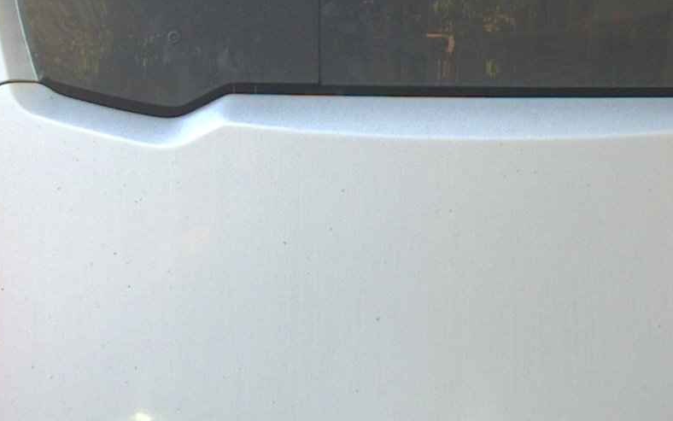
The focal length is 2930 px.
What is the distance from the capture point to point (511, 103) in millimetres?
6293

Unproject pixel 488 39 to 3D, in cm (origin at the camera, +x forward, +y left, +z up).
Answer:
(633, -33, 37)

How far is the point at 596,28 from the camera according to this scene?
20.5ft

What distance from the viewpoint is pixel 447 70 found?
624cm

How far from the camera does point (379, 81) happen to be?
6282 mm

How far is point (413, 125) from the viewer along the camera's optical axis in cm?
625

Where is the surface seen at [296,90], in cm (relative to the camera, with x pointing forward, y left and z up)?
(627, 9, 26)

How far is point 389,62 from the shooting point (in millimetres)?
6298

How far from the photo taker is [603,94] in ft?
20.5

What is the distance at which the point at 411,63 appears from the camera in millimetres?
6298

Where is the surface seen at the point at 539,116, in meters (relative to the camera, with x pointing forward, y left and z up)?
(6.31, -0.44, 0.20)

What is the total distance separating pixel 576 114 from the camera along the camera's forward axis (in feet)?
20.7

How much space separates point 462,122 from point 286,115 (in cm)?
38

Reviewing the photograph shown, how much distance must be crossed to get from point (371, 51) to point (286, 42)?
0.19 metres
